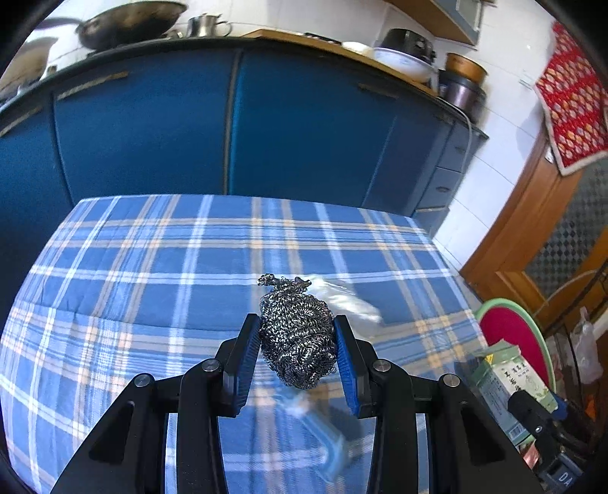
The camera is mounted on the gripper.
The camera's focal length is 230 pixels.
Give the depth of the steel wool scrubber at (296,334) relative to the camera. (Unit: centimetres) About 10.4 centimetres from the camera.
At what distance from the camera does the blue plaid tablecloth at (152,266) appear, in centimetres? 19.7 centimetres or so.
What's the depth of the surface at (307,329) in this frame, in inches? 4.1 inches, roughly.
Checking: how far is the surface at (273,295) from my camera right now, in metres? It's 0.125 metres away.
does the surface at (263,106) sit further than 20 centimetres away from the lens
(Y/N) Y.
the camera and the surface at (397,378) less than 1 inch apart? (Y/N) N.
